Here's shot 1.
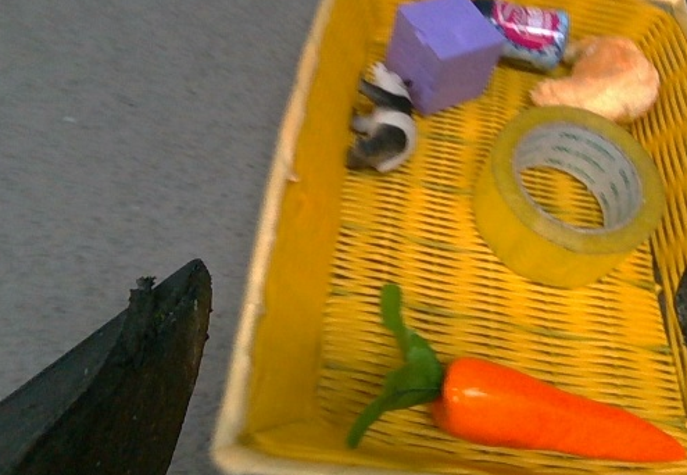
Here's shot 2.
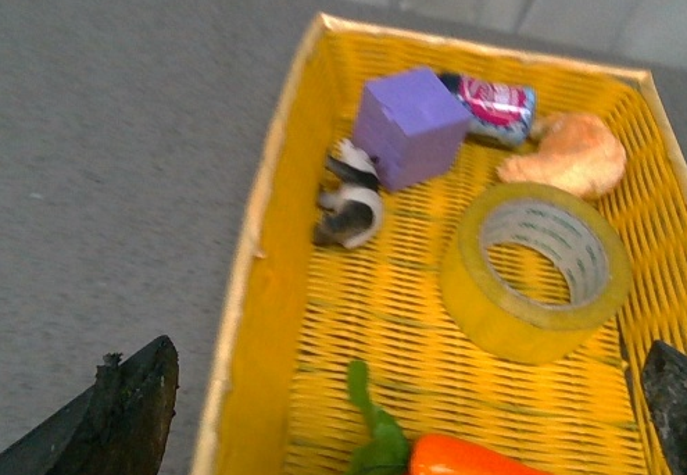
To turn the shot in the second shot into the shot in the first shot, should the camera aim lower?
Yes.
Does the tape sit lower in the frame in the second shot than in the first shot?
Yes.
